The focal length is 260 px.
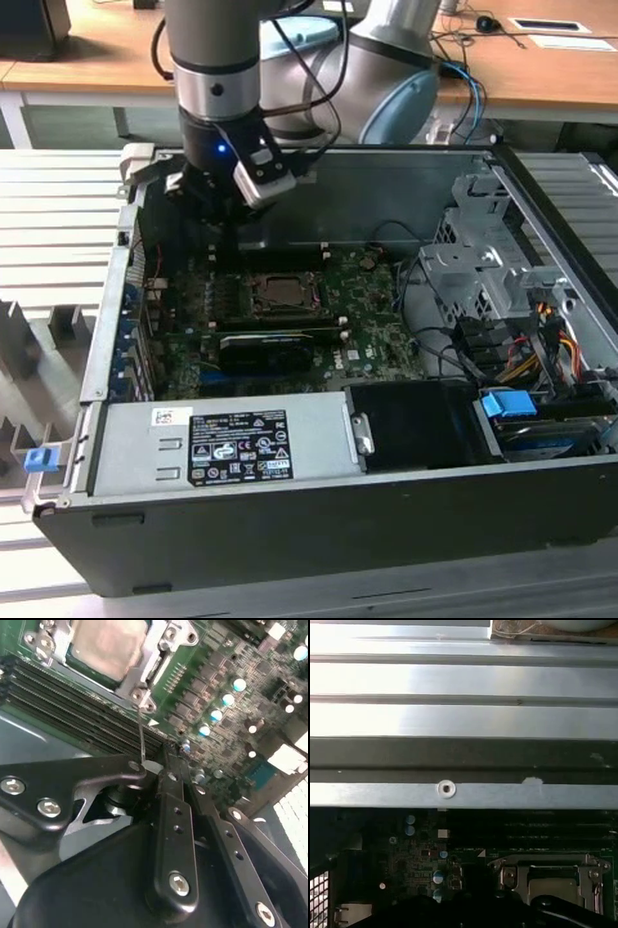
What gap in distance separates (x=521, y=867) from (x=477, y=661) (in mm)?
192

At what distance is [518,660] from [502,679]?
0.025 metres

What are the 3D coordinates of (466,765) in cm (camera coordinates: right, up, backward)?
(0.1, 0.2, -6.9)

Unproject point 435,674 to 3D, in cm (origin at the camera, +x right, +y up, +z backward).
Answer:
(-2.7, 9.5, -25.1)

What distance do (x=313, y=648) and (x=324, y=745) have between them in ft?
0.782

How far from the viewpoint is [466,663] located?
0.829ft

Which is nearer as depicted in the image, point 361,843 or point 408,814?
point 361,843

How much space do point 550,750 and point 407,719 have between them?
0.197 metres

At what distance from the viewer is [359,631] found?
251 millimetres

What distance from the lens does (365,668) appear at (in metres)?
0.249

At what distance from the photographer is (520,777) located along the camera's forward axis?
0.232ft

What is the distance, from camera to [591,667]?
25.5 cm

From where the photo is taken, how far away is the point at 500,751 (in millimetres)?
70

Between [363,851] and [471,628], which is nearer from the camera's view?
[363,851]

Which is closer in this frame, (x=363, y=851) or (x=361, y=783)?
(x=361, y=783)

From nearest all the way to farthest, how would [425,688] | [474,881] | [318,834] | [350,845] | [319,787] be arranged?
[319,787]
[318,834]
[350,845]
[474,881]
[425,688]

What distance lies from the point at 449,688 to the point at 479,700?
31mm

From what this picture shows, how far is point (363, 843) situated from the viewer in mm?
193

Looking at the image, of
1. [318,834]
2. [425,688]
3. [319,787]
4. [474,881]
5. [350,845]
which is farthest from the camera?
[425,688]

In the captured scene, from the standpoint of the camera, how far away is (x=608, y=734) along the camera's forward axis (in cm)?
24.8

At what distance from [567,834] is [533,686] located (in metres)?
0.141

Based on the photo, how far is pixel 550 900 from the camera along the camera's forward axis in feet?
0.354

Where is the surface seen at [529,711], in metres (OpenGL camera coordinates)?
(0.062, 0.059, -0.251)
